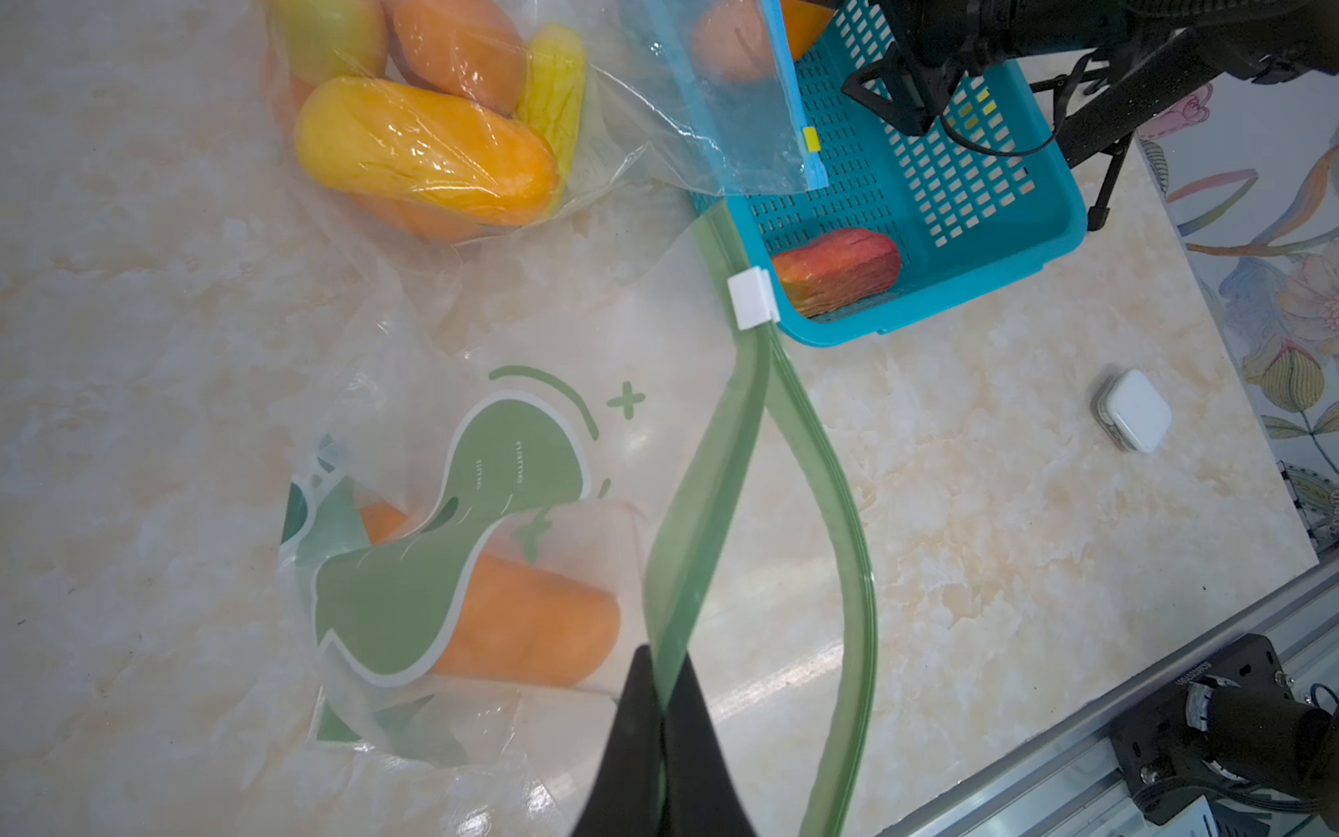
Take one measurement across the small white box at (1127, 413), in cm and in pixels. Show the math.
Actual size ≈ 6.2 cm
Endpoints: (1106, 432), (1156, 389)
Size in the image = √((1156 - 1106)² + (432 - 389)²) = 66 px
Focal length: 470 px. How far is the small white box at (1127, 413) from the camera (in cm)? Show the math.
Distance from the camera = focal length × actual size / size in the image = 470 × 6.2 / 66 = 44.2 cm
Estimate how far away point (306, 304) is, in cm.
29.9
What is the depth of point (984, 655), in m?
0.364
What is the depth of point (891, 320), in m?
0.280
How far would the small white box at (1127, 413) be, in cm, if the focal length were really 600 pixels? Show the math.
Distance from the camera = focal length × actual size / size in the image = 600 × 6.2 / 66 = 56.4 cm
